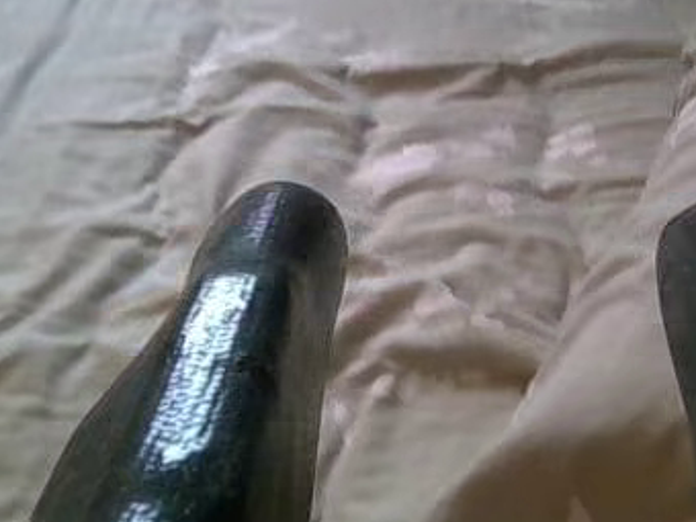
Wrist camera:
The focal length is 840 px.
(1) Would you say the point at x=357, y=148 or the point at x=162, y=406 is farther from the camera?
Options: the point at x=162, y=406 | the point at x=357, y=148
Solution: the point at x=357, y=148
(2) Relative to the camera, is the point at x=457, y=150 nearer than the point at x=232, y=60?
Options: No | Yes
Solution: Yes
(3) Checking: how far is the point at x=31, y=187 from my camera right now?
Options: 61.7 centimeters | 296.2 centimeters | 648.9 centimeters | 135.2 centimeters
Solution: 61.7 centimeters
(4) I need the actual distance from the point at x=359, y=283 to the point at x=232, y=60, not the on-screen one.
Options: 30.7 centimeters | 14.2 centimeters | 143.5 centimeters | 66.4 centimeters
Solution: 30.7 centimeters
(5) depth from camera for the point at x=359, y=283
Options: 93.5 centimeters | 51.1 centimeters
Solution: 51.1 centimeters
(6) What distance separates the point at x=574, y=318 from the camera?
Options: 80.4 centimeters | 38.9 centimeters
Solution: 38.9 centimeters
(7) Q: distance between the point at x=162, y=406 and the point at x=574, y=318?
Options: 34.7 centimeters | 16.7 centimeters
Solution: 34.7 centimeters
